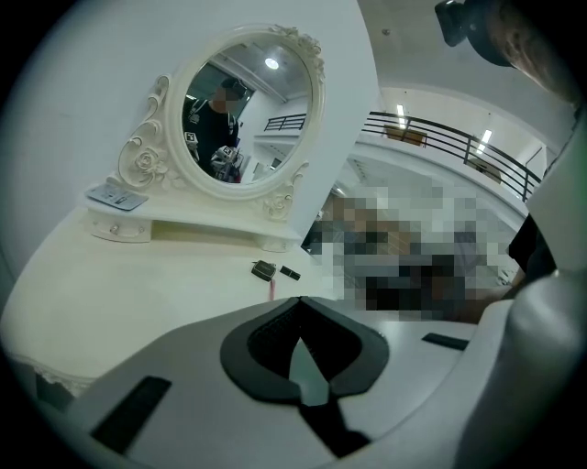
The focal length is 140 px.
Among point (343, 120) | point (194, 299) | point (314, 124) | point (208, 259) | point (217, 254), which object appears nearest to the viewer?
point (194, 299)

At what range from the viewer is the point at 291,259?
60.1 centimetres

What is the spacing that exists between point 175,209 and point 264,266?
318 millimetres

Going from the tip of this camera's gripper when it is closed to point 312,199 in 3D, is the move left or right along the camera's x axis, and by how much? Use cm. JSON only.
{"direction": "right", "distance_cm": 9.7}

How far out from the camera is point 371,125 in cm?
243.4

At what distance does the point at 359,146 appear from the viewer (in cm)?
247.9

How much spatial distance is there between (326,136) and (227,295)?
752 millimetres

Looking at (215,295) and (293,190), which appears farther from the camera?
(293,190)

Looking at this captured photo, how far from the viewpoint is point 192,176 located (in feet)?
1.134

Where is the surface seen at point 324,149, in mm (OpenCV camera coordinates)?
(152, -416, 635)

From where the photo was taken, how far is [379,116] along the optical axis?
227.0cm

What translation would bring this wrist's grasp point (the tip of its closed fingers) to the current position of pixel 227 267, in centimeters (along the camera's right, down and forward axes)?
(-19.7, 4.9, 25.4)

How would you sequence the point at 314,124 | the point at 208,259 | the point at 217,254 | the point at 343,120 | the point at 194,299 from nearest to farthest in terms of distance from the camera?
the point at 194,299 → the point at 208,259 → the point at 217,254 → the point at 314,124 → the point at 343,120

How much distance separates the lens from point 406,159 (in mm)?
1841

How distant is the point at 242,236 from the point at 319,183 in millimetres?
503

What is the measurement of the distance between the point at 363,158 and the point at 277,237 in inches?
116.02

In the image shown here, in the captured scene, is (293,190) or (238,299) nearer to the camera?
(238,299)

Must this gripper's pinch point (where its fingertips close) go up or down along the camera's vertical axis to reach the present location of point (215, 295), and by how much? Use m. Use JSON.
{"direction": "down", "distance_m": 0.087}

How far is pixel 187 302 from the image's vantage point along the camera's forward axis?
0.213 metres

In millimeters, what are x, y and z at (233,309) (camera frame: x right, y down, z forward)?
(-128, 165, 259)

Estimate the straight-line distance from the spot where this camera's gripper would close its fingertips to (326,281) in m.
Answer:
0.494

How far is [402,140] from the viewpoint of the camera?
6.584 ft

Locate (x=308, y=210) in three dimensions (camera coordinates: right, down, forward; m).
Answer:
(0.086, -0.128, 0.810)

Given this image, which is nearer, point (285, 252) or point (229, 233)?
point (229, 233)

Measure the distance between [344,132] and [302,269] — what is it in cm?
77.6

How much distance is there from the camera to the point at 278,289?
0.390m

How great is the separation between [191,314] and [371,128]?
3.837 metres
